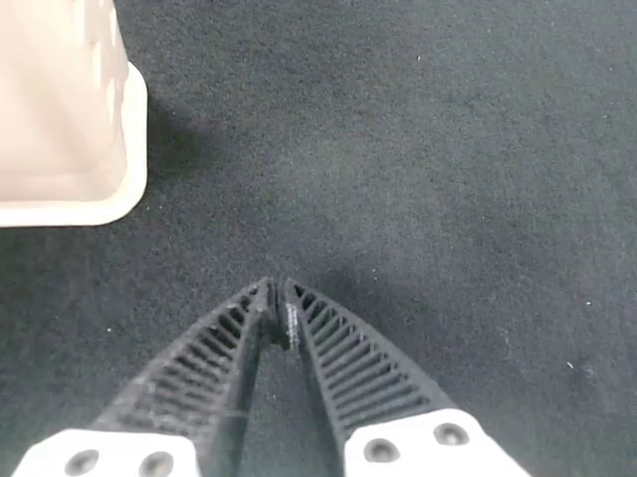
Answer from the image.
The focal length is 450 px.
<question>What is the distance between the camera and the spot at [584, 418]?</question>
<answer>around 17.0 centimeters</answer>
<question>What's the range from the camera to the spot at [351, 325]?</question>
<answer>around 11.0 centimeters</answer>
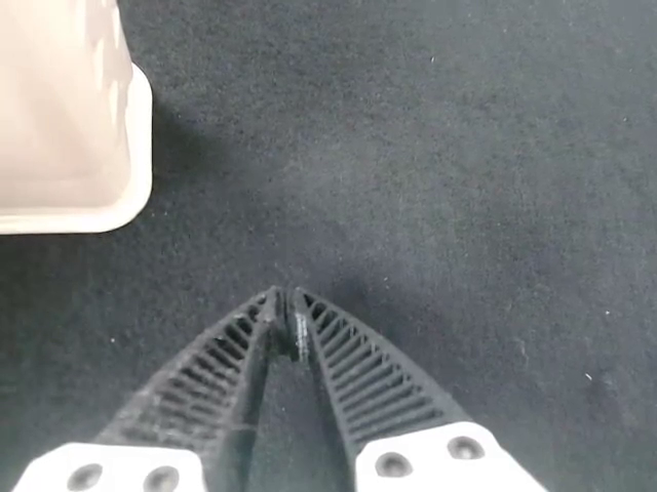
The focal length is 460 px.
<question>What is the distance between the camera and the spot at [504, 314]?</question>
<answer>around 17.7 centimeters</answer>
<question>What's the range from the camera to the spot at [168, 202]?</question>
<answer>around 16.7 centimeters</answer>
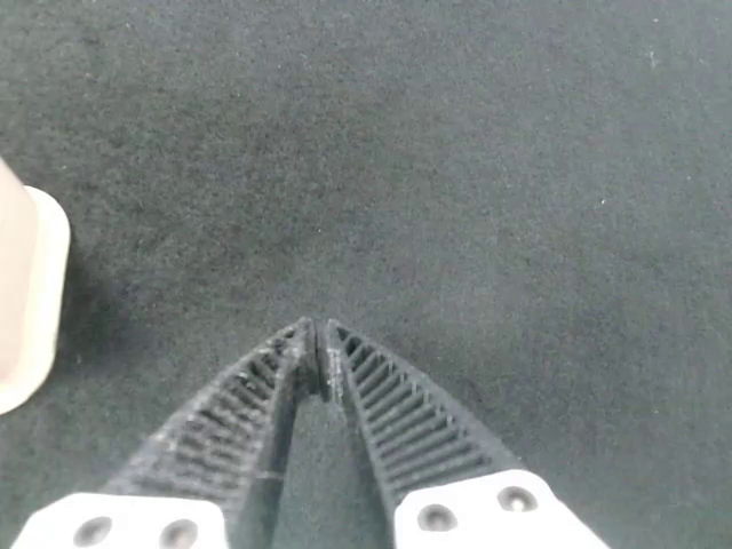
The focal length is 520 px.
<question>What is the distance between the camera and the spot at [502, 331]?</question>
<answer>around 18.1 centimeters</answer>
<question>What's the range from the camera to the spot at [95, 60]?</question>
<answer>around 18.7 centimeters</answer>
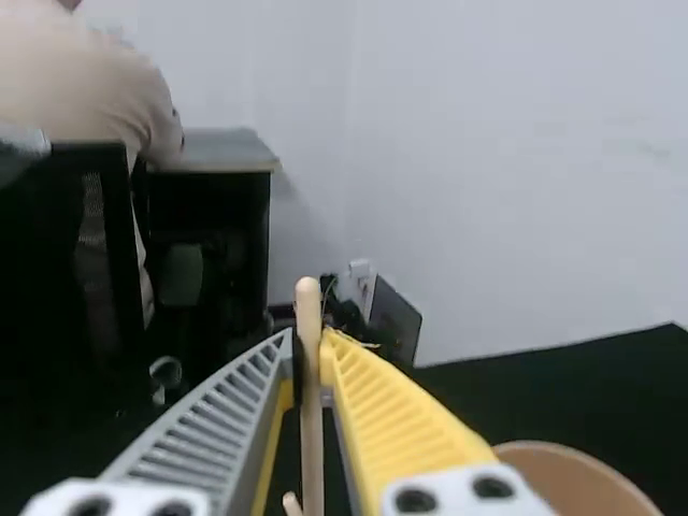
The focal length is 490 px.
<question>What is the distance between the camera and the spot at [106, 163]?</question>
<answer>around 46.8 centimeters</answer>
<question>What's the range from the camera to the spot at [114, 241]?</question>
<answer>around 49.8 centimeters</answer>
